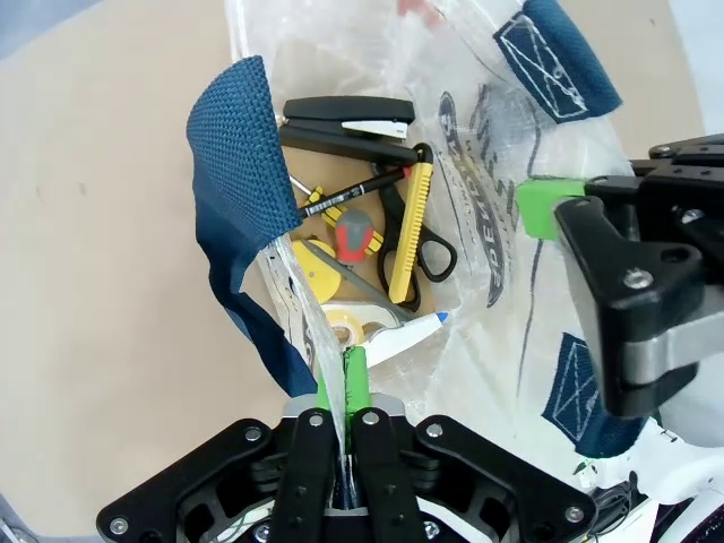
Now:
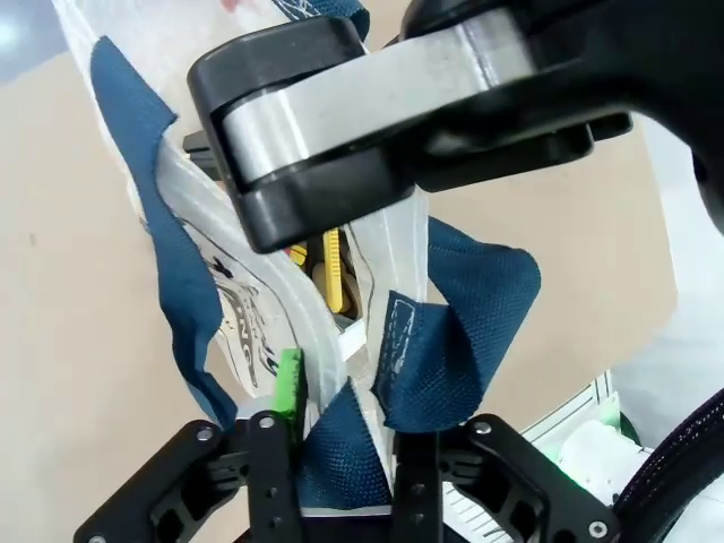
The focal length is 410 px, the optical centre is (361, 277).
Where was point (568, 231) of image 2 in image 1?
hidden
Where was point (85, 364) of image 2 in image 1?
[135, 314]
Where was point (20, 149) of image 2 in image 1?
[68, 97]
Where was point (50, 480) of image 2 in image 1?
[92, 426]
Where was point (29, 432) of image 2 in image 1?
[74, 380]
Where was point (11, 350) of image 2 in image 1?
[58, 299]
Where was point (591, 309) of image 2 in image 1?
hidden
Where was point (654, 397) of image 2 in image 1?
hidden
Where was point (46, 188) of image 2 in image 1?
[97, 137]
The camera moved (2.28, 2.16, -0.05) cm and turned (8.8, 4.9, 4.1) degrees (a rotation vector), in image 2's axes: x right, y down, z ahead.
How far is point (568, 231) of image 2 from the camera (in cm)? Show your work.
Match in image 1: hidden, so can't triangulate
Depth ≈ 47.5 cm
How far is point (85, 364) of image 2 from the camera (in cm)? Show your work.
Match in image 1: (135, 314)
Lens distortion: too large to triangulate
Depth ≈ 33.3 cm
